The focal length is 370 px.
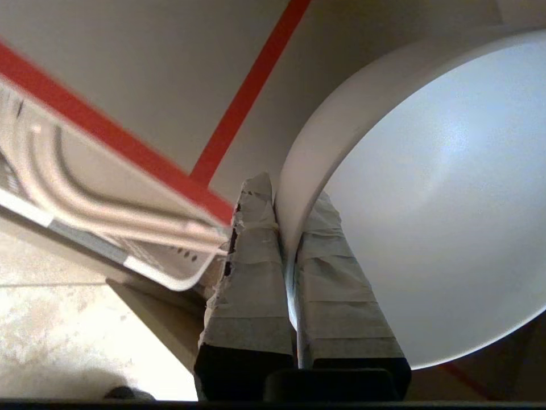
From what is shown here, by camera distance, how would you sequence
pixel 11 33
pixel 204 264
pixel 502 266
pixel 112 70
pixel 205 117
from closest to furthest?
pixel 11 33, pixel 112 70, pixel 205 117, pixel 502 266, pixel 204 264

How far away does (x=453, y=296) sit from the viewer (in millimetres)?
193

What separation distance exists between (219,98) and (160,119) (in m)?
0.027

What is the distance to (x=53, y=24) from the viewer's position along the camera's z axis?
108mm

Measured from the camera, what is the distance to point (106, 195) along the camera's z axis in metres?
0.221

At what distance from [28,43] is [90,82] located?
0.020 meters

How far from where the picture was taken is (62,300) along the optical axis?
580mm

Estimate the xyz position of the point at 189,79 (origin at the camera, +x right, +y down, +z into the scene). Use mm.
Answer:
(-33, -48, 140)

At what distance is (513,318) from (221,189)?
155mm

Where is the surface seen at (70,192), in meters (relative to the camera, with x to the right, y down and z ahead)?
(-0.121, -0.008, 0.209)

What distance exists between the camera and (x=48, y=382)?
0.582 metres

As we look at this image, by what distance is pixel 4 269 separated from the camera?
52.0 cm

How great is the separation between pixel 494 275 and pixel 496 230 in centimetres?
2.3

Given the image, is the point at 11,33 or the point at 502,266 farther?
the point at 502,266

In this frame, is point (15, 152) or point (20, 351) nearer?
point (15, 152)

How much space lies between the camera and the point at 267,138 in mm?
171

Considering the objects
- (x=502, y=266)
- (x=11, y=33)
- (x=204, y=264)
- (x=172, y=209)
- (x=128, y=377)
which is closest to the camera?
(x=11, y=33)

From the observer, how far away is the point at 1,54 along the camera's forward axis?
0.102m

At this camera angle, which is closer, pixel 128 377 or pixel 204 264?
pixel 204 264

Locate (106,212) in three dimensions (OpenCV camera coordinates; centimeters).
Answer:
(-10.5, 0.5, 22.3)

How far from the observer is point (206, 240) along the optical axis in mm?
269

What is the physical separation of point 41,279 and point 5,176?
34.2cm

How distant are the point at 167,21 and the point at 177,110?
31 mm
